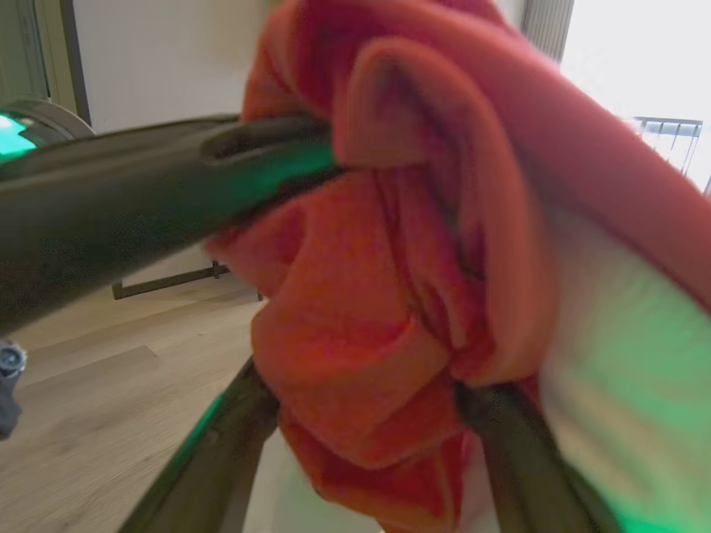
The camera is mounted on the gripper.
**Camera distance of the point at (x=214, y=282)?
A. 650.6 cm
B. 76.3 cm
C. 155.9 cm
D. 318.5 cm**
C

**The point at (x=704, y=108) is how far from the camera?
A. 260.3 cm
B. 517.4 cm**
A

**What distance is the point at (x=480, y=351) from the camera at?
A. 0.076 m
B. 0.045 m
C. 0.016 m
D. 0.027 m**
A

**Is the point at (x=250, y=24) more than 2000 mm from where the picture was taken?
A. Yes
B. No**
B

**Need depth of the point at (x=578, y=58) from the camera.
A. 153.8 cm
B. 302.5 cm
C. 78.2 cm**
B

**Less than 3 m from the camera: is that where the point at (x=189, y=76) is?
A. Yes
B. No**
A

